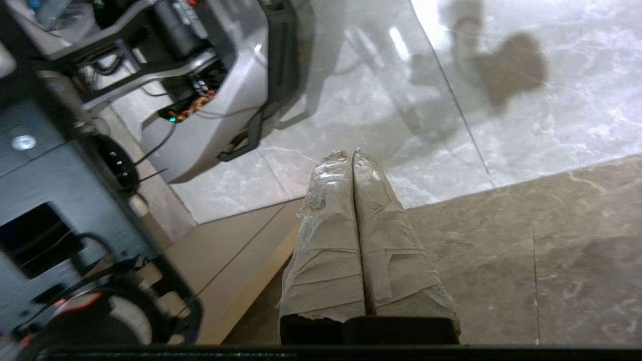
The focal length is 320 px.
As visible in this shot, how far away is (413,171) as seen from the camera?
0.832 meters

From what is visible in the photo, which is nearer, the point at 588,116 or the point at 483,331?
the point at 483,331

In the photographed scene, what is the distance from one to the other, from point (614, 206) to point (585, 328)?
0.819ft

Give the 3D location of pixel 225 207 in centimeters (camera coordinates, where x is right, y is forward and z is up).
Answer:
(-37.9, 126.2, -9.6)

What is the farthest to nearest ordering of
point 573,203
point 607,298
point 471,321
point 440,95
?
point 440,95, point 573,203, point 471,321, point 607,298

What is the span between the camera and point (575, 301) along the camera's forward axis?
16.56 inches

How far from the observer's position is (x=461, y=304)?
523mm

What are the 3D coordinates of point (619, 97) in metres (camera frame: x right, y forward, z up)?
(0.532, 0.571, 0.154)

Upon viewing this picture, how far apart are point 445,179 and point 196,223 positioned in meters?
1.060

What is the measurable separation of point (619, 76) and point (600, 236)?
0.965 feet

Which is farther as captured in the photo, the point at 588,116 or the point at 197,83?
the point at 197,83

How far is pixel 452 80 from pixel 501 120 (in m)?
0.134

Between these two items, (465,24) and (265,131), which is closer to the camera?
(465,24)

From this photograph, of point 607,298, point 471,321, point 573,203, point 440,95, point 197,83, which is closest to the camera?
point 607,298

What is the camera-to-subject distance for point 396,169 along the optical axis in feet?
2.789

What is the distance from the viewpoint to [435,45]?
2.177 ft

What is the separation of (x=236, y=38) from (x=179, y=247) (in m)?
0.955

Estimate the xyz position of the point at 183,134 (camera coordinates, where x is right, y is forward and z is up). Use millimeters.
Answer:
(-314, 726, 110)

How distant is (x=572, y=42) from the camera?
22.17 inches

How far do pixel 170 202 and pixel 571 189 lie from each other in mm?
1324

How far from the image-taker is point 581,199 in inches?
22.68

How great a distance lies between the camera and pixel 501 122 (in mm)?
679

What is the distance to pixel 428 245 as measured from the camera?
28.02 inches
